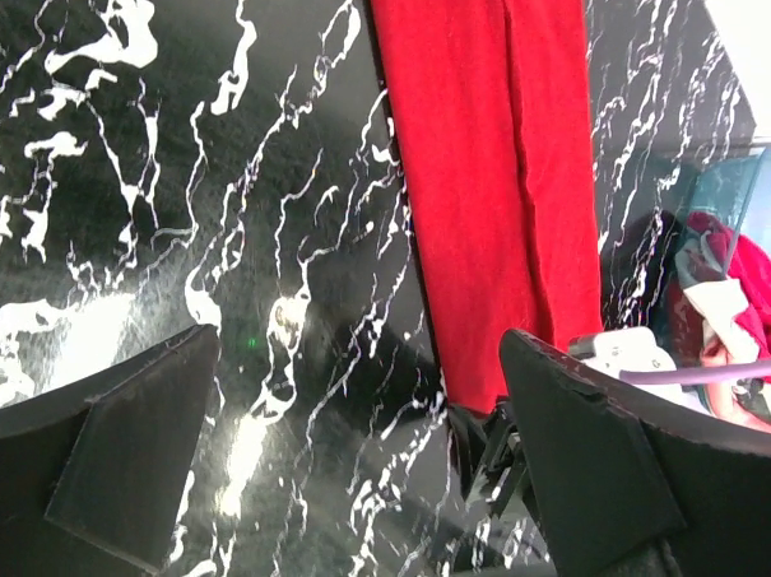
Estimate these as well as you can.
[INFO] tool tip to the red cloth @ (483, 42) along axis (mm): 277
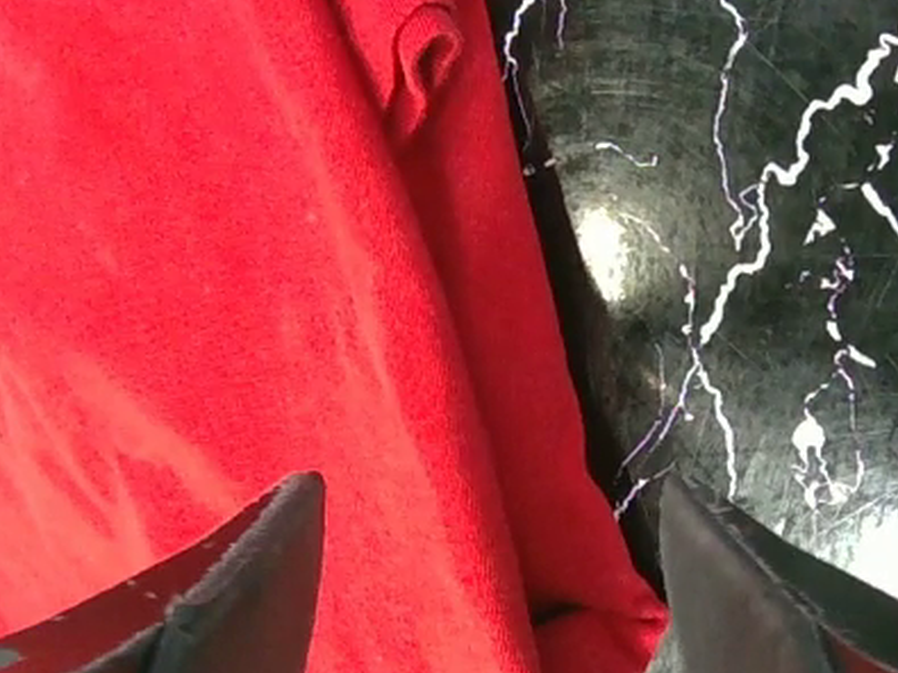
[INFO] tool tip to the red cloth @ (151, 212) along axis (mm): 70
